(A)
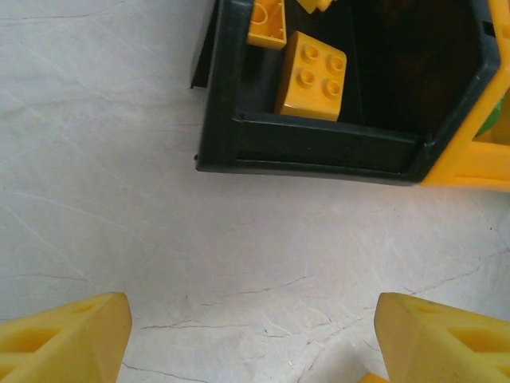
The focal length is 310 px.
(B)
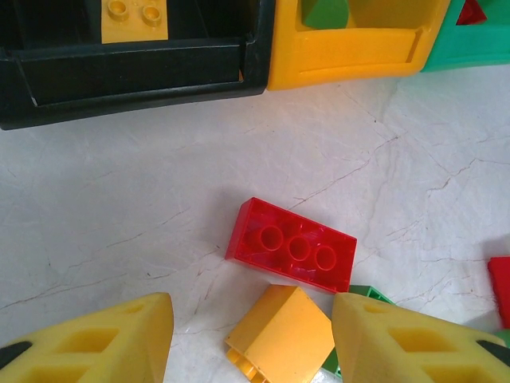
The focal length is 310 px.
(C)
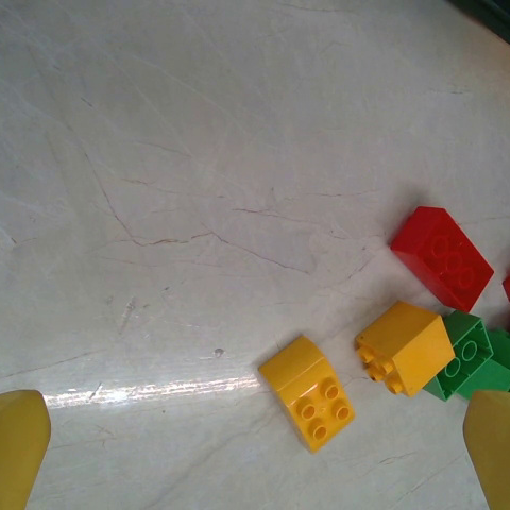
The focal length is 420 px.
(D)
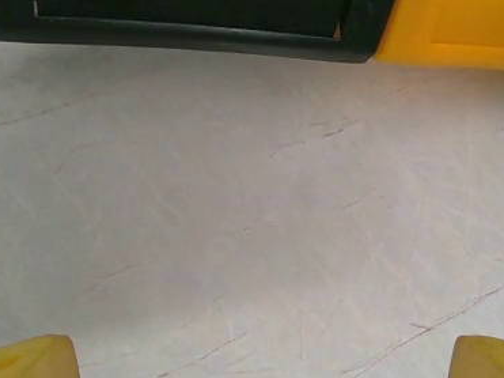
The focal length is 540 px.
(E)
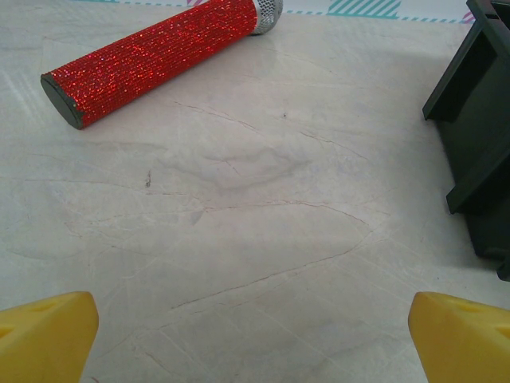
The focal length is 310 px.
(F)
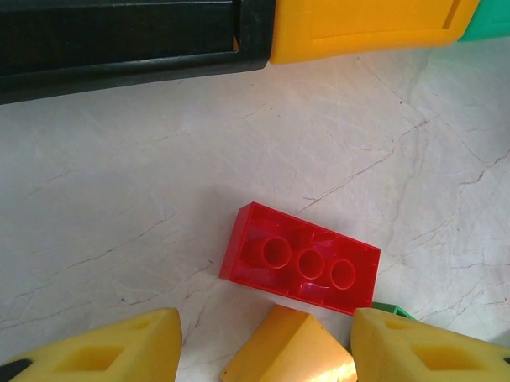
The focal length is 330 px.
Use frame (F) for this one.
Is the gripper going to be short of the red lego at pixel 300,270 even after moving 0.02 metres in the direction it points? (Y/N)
Y

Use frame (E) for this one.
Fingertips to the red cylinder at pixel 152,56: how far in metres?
I estimate 0.204 metres.

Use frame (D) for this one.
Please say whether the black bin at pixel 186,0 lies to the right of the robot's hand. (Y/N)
N

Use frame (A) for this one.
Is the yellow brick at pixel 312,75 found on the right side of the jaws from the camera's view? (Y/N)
Y

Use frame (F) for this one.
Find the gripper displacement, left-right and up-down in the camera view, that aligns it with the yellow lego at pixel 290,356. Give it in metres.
Move 0.008 metres to the right and 0.027 metres down to align with the yellow lego at pixel 290,356.

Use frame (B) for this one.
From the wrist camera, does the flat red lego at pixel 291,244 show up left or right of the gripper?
The answer is right.

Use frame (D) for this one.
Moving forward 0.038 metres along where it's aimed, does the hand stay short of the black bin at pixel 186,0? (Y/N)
Y

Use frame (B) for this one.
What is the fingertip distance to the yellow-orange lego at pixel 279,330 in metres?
Around 0.051 metres to the yellow-orange lego at pixel 279,330.

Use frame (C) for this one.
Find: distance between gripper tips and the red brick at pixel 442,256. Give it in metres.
About 0.182 metres.

